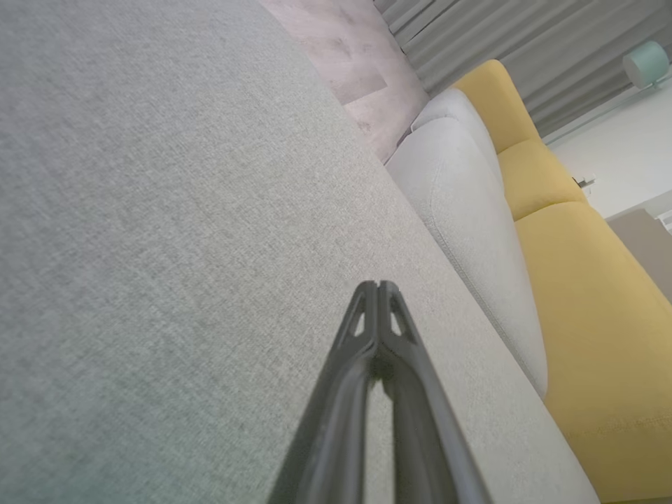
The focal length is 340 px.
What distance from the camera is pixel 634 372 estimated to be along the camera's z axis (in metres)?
0.67

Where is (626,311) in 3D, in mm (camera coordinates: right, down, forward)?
(769, 157, 802)

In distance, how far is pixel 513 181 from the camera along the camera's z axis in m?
1.93

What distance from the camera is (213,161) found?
0.19 m

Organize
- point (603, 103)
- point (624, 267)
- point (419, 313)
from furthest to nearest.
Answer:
point (603, 103) > point (624, 267) > point (419, 313)

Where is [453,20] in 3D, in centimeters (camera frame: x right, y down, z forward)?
(106.4, -211.5, 304.4)

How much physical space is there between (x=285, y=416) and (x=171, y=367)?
2.06 inches

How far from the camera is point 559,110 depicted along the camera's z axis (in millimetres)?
3088

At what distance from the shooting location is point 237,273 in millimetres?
164

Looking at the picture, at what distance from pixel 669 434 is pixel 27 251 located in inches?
38.15

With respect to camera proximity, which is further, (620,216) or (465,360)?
(620,216)

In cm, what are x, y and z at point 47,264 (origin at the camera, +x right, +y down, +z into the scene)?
(-9.2, 0.4, 11.6)

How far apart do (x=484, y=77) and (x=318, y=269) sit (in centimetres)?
284.7

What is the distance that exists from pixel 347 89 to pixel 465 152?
0.75 metres

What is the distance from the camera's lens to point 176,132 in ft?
0.58

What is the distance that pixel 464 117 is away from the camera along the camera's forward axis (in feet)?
5.64

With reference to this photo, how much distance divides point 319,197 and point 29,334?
0.17 metres

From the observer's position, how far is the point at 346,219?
0.26 m

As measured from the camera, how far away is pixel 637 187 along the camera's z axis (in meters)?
1.66

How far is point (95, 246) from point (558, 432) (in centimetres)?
62.8

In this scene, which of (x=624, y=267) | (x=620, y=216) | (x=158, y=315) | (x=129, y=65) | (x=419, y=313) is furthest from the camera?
(x=620, y=216)

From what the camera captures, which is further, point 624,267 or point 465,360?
point 624,267

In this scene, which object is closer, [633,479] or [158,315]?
[158,315]
